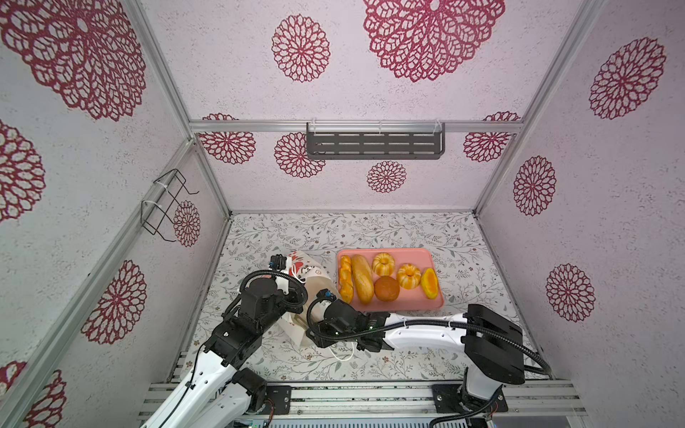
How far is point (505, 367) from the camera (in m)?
0.437
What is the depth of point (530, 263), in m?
0.958
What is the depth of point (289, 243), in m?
1.122
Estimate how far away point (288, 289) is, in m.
0.639
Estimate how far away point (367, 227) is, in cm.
118.9
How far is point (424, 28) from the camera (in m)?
0.744
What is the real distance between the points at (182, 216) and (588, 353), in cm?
133.2
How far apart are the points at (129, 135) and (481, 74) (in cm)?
103.9
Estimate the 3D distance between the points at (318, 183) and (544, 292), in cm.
93.3
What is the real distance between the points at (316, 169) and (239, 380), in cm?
79.9
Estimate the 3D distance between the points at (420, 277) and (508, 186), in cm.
53.7
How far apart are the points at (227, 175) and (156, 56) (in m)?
0.443
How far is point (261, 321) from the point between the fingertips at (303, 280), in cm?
20.0
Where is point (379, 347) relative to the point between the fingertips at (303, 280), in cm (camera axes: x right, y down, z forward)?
18.9, 12.8, -14.7
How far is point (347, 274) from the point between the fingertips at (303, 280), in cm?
28.6
